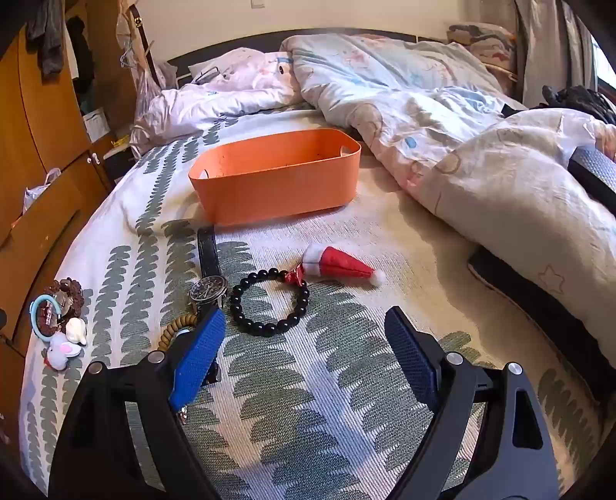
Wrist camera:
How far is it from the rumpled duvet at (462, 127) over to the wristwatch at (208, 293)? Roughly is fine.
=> 42 cm.
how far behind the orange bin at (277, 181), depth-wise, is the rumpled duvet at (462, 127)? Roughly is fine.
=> 5 cm.
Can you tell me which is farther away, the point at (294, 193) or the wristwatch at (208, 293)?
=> The point at (294, 193).
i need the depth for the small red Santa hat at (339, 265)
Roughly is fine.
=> 20 cm.
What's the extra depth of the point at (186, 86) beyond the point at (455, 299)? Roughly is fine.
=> 55 cm.
